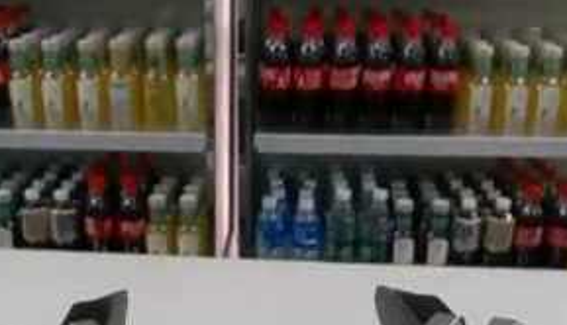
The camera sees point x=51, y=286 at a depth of 2 feet.
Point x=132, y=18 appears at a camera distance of 5 feet.
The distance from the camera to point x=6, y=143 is 5 feet.
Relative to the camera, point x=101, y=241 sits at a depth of 5 feet.
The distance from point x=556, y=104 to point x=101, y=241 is 3 feet.
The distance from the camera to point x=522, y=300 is 2 feet.
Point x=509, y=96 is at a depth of 5 feet.
